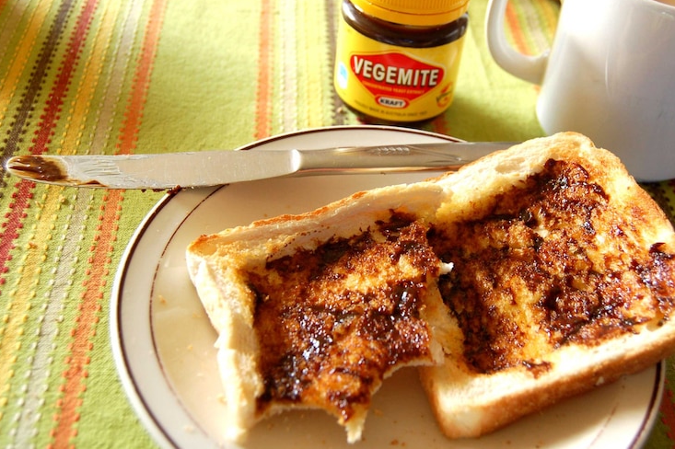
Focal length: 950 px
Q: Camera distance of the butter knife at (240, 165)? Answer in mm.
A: 362 mm
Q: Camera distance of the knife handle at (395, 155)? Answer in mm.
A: 379 mm
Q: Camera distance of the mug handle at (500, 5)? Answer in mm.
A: 423 mm
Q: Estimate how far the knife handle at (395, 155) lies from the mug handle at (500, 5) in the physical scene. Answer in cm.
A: 9.4 cm
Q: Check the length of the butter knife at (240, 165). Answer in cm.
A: 18.9 cm
